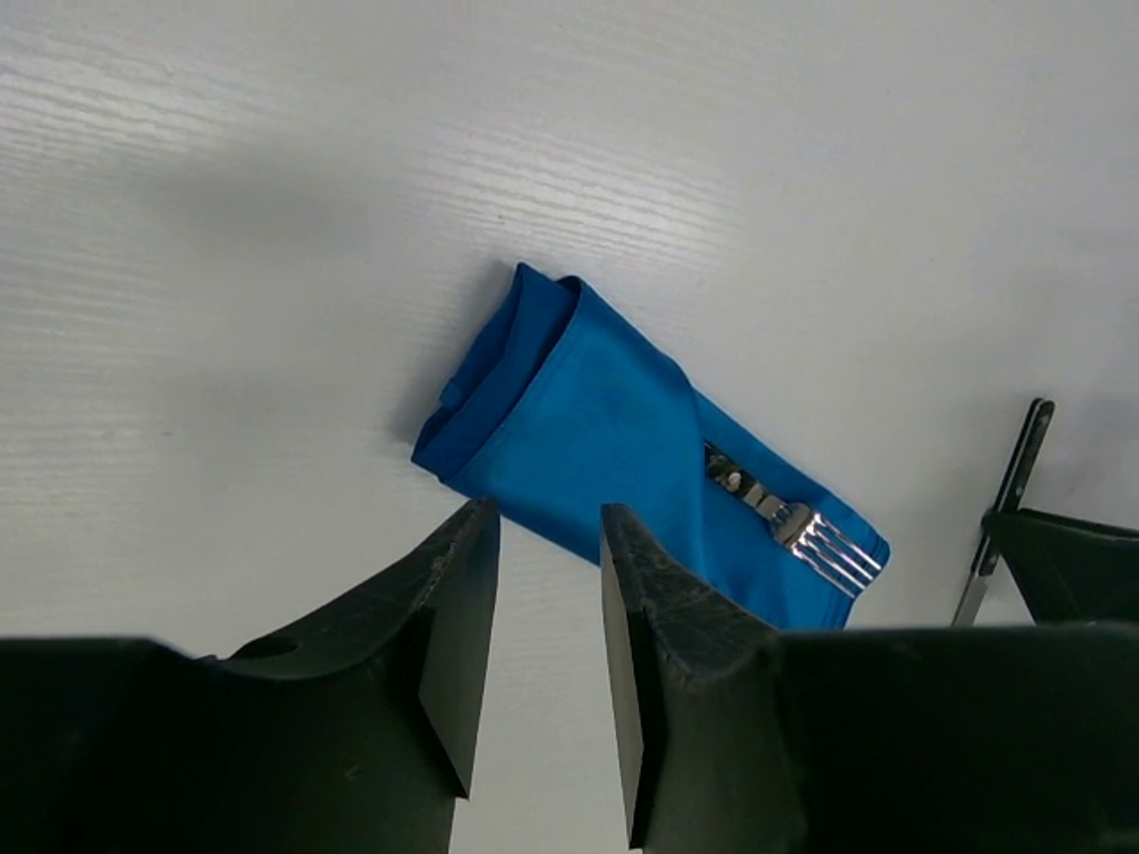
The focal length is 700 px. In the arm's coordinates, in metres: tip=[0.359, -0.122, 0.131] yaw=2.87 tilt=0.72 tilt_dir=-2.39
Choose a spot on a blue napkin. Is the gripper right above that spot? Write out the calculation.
Blue napkin: at (563, 418)
Spot straight below the gripper: (421, 395)
Offset right in the image ≈ 0.045 m
Offset up in the image ≈ -0.007 m
Image right, in the arm's axes = (cos(yaw), sin(yaw)) = (cos(2.87), sin(2.87)) = (-0.963, 0.268)
Image up, in the arm's axes = (-sin(yaw), cos(yaw)) = (-0.268, -0.963)
Move = offset right * image right + offset up * image up = 0.045 * (-0.963, 0.268) + (-0.007) * (-0.268, -0.963) = (-0.041, 0.019) m
New position = tip + move = (0.359, -0.122) + (-0.041, 0.019) = (0.318, -0.103) m
Distance to move = sqrt((-0.041)^2 + 0.019^2) = 0.045 m
Lined up (within 0.02 m)? 0.045 >= 0.02, so no
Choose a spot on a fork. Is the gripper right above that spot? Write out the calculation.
Fork: at (801, 529)
Spot straight below the gripper: (421, 395)
Offset right in the image ≈ 0.175 m
Offset up in the image ≈ -0.081 m
Image right, in the arm's axes = (cos(yaw), sin(yaw)) = (cos(2.87), sin(2.87)) = (-0.963, 0.268)
Image up, in the arm's axes = (-sin(yaw), cos(yaw)) = (-0.268, -0.963)
Move = offset right * image right + offset up * image up = 0.175 * (-0.963, 0.268) + (-0.081) * (-0.268, -0.963) = (-0.147, 0.125) m
New position = tip + move = (0.359, -0.122) + (-0.147, 0.125) = (0.212, 0.003) m
Distance to move = sqrt((-0.147)^2 + 0.125^2) = 0.193 m
Lined up (within 0.02 m)? 0.193 >= 0.02, so no
